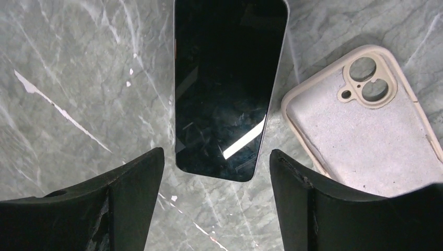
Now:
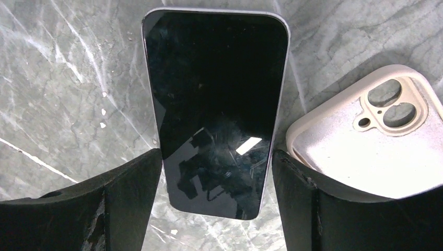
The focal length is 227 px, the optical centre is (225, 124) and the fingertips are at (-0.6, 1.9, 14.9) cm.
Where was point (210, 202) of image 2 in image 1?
[211, 162]
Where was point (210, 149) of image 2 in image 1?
[218, 110]
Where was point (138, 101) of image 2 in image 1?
[162, 64]
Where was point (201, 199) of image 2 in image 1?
[203, 160]
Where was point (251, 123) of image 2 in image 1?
[254, 90]
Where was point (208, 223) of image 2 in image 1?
[206, 190]
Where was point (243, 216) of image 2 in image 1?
[239, 177]
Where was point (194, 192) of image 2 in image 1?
[197, 153]
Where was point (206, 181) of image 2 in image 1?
[210, 141]
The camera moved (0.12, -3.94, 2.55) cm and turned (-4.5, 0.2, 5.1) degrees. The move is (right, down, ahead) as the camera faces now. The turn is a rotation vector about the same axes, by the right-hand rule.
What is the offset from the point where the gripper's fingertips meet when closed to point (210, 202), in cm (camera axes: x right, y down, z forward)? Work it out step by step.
Same point in image 1: (211, 162)
Lens distortion: small
Corrected for the turn = (211, 162) rotated by (4.5, -0.2, -5.1) degrees = (213, 145)
Shift in y = 145 − 202 = -57 px
Pixels from centre = 145 − 124 = 21 px
Depth = (focal length × move down − pixels from centre × move ahead) ÷ shift = (227 × (-3.94) − 21 × 2.55) ÷ (-57) = (-894.38 − 53.55) ÷ (-57) = -947.93 ÷ (-57) = 16.6 cm
Right of the camera = (x − centre x) × depth ÷ focal length = (210 − 225) × 16.6 ÷ 227 = -1.1 cm
Down from the camera = (y − centre y) × depth ÷ focal length = (202 − 124) × 16.6 ÷ 227 = 5.7 cm
Offset = (right, down, depth) − fingertips = (-1.1, 5.7, 16.6) − (-0.6, 1.9, 14.9) = (-0.5, 3.8, 1.7) cm
Between the fingers? no
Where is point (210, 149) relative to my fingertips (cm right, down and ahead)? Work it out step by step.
Same point in image 1: (218, 110)
Lens distortion: small
Corrected for the turn = (218, 110) rotated by (4.5, -0.2, -5.1) degrees = (215, 93)
Shift in y = 93 − 149 = -56 px
Pixels from centre = 93 − 124 = -31 px
Depth = (focal length × move down − pixels from centre × move ahead) ÷ shift = (227 × (-3.94) − (-31) × 2.55) ÷ (-56) = (-894.38 − (-79.05)) ÷ (-56) = -815.33 ÷ (-56) = 14.6 cm
Right of the camera = (x − centre x) × depth ÷ focal length = (210 − 225) × 14.6 ÷ 227 = -1.0 cm
Down from the camera = (y − centre y) × depth ÷ focal length = (149 − 124) × 14.6 ÷ 227 = 1.6 cm
Offset = (right, down, depth) − fingertips = (-1.0, 1.6, 14.6) − (-0.6, 1.9, 14.9) = (-0.4, -0.3, -0.3) cm
Between the fingers? yes
